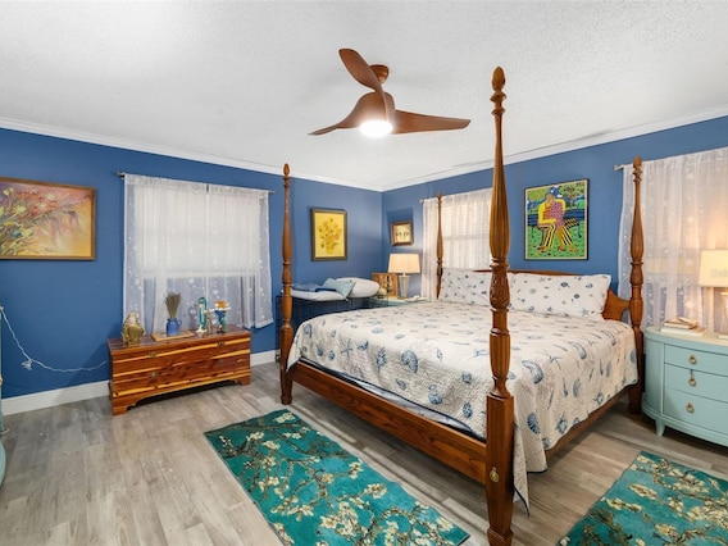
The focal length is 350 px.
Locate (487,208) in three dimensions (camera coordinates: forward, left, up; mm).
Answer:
(4296, -1460, 774)

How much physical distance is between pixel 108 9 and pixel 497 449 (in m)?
2.63

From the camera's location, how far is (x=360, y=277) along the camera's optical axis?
213 inches

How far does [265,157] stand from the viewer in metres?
3.86

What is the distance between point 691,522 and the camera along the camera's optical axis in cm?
178

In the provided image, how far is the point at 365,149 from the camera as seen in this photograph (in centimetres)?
369

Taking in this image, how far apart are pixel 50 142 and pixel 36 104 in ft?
1.87

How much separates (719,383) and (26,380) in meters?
5.16

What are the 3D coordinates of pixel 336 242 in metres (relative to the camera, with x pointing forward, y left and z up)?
(5.02, 0.41, 0.43)

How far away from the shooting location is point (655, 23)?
5.87 ft

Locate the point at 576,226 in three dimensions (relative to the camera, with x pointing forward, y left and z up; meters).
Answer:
(3.62, -2.09, 0.47)

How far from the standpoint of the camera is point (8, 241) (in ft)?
8.95

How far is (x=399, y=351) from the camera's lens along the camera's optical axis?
219 centimetres

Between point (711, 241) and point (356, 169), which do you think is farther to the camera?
point (356, 169)

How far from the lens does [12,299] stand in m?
2.76

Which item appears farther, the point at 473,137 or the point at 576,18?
the point at 473,137

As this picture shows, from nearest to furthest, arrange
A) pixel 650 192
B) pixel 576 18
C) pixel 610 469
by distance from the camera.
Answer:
pixel 576 18, pixel 610 469, pixel 650 192

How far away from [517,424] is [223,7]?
7.55 feet

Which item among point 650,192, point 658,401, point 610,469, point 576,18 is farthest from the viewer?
point 650,192

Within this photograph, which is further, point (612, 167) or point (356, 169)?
point (356, 169)

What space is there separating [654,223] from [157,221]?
15.0 feet

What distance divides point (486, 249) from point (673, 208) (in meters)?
1.68

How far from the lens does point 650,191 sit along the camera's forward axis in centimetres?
317
